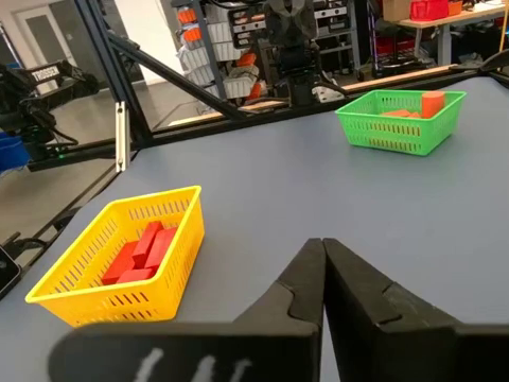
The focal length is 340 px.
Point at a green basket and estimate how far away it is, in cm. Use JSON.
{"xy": [411, 136], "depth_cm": 43.7}
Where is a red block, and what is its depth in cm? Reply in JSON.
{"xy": [124, 261], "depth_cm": 34.8}
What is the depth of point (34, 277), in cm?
38.4
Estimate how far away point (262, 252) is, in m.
0.34
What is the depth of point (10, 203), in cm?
277.0
